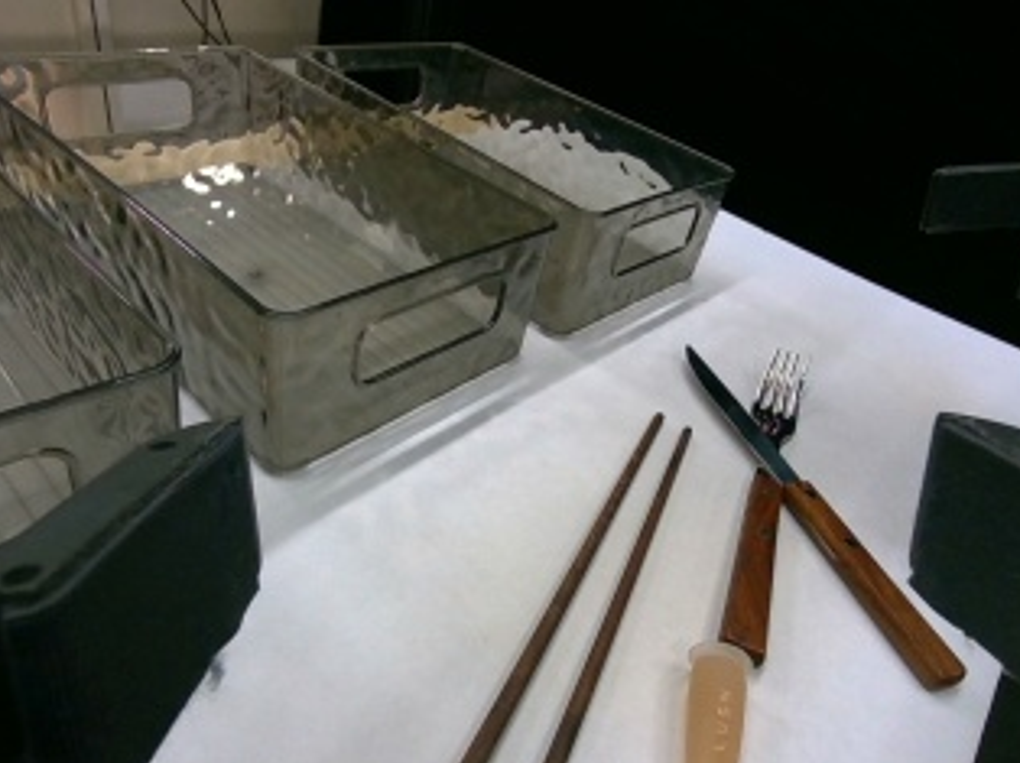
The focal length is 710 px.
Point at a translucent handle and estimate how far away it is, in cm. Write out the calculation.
Position in the image: (719, 686)
Edge pixels: (690, 710), (742, 713)
Span in the image = sqrt((742 - 690)^2 + (713 - 710)^2) = 52 px
Real span: about 1.6 cm
Distance from the camera = focal length * real span / span in the image = 710 * 1.6 / 52 = 21.8 cm
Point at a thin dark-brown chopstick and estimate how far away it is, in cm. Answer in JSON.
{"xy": [508, 699], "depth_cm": 22.2}
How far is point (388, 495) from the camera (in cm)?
27.9
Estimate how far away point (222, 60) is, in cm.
42.4
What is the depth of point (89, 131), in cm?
39.4
